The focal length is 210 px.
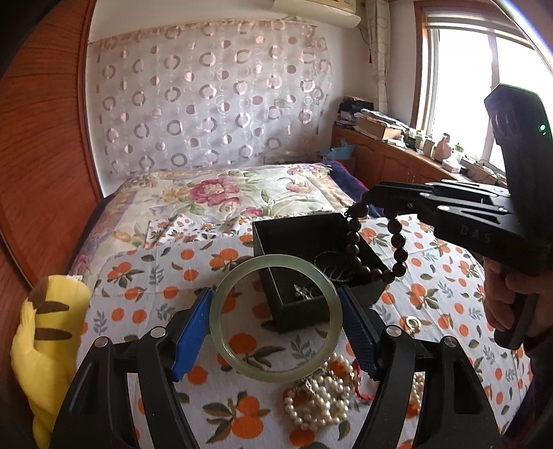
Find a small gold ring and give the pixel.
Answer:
(413, 323)

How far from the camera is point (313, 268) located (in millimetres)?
113

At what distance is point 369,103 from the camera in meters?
1.708

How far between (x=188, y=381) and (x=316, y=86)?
2.280 metres

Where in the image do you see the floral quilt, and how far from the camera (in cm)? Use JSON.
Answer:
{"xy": [221, 193], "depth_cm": 103.3}

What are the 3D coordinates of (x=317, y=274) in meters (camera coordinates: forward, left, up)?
(0.111, -0.022, -0.021)

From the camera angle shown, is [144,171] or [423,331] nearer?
[423,331]

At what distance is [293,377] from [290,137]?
7.052ft

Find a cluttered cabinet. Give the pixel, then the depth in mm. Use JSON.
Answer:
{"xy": [387, 152], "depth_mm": 1443}

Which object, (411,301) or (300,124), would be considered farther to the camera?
(300,124)

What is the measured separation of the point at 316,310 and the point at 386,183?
132 mm

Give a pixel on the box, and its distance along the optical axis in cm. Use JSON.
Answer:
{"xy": [311, 235], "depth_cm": 29.2}

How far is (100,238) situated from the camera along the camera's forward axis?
0.593 m

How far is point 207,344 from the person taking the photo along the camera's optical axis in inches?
7.45

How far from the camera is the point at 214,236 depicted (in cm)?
69.3

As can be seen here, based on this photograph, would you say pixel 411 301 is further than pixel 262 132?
No

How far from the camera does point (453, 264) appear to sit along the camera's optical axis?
291 mm

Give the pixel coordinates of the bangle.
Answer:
(276,318)

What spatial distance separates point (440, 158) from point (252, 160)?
1706 mm

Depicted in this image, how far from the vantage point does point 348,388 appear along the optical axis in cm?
14.6

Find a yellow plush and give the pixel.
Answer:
[44, 345]

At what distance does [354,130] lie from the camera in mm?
1785

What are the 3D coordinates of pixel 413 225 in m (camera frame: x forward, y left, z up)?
(0.383, -0.290, 0.020)
